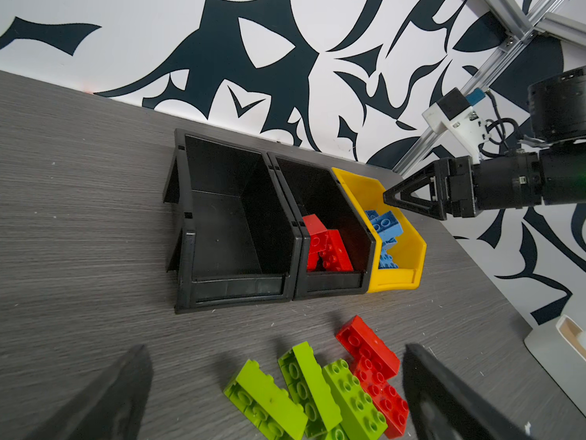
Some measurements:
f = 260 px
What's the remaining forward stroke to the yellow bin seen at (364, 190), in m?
approx. 0.380 m
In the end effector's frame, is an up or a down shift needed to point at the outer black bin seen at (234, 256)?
down
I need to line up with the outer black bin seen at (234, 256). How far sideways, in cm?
left: 4.4 cm
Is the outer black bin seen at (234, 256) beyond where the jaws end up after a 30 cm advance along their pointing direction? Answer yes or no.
no
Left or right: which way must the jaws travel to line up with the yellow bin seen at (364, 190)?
right
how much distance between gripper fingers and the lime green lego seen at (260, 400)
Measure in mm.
approx. 139 mm
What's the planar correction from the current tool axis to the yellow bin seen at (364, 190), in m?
right: 0.171 m and down: 0.093 m
